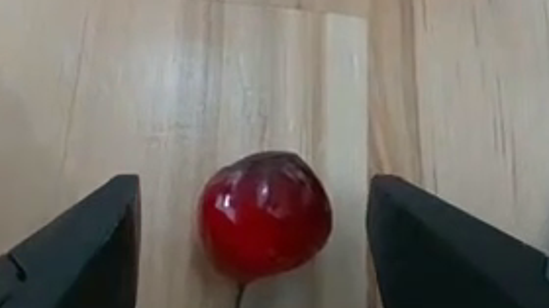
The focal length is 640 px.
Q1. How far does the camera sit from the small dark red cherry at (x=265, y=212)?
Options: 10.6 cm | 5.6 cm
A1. 10.6 cm

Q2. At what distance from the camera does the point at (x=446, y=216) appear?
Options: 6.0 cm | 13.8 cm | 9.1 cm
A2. 9.1 cm

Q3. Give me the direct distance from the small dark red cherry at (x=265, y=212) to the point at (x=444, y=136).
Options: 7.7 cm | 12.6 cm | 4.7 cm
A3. 4.7 cm

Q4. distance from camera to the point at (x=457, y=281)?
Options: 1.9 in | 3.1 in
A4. 3.1 in

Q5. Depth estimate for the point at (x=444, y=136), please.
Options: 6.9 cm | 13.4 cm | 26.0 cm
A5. 13.4 cm

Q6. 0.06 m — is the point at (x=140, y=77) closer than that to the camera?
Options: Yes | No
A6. No

